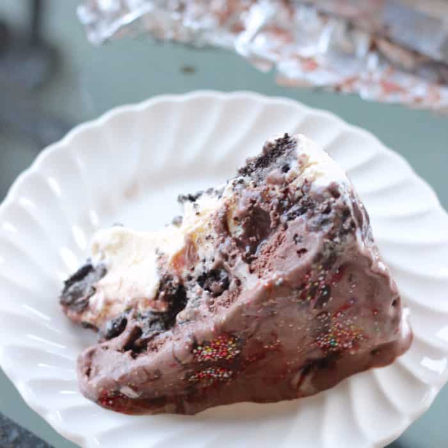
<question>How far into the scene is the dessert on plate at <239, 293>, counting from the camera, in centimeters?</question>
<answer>31.7 cm</answer>
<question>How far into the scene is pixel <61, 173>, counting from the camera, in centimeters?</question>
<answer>42.1 cm</answer>
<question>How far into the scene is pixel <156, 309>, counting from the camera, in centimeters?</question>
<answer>34.5 cm</answer>
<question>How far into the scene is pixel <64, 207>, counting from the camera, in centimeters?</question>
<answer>41.3 cm</answer>
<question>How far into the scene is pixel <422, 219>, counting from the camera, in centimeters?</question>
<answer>40.2 cm</answer>
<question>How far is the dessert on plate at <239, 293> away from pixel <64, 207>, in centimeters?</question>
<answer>12.8 cm</answer>
